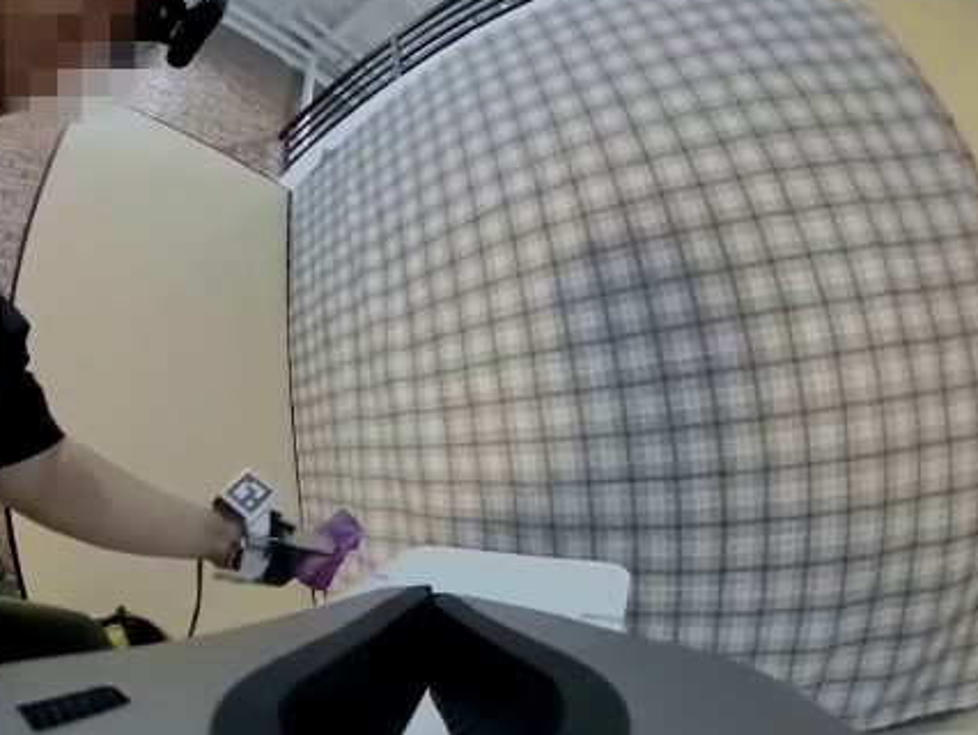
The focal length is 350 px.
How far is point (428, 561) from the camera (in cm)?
59.4
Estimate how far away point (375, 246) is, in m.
0.918
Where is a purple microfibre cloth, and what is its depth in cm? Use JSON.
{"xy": [313, 570], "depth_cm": 48.2}
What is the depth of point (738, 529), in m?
0.458
